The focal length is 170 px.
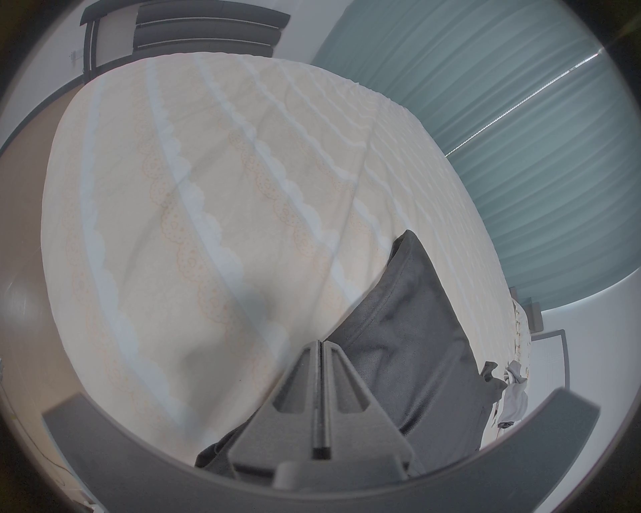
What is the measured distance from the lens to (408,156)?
0.364m

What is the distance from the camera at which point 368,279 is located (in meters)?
0.162

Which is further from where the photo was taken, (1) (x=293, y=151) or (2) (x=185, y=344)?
(1) (x=293, y=151)

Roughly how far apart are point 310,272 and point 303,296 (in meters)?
0.019

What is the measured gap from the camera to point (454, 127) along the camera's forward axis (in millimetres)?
898

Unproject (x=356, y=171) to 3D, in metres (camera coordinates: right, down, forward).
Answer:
(0.048, -0.109, 0.206)

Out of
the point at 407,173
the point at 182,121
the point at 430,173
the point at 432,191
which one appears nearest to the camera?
the point at 182,121

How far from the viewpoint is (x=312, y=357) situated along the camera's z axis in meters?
0.077

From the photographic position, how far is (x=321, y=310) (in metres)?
0.128

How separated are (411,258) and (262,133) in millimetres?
214

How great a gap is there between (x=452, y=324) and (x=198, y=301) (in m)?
0.303

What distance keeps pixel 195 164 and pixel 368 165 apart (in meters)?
0.217

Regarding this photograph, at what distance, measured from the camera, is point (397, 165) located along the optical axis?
0.975 feet

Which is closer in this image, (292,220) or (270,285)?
(270,285)

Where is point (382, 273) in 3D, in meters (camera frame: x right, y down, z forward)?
(0.065, 0.017, 0.173)

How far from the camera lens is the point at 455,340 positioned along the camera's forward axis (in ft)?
0.672

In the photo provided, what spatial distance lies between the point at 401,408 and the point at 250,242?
7.86 inches

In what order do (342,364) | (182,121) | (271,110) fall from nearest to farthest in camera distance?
(342,364), (182,121), (271,110)

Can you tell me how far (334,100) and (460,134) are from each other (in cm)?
134.4

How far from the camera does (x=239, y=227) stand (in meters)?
0.115

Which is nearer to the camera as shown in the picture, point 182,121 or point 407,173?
point 182,121

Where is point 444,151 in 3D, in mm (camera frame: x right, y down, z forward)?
(982, -827, 1050)

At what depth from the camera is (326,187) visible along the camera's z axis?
0.170 meters
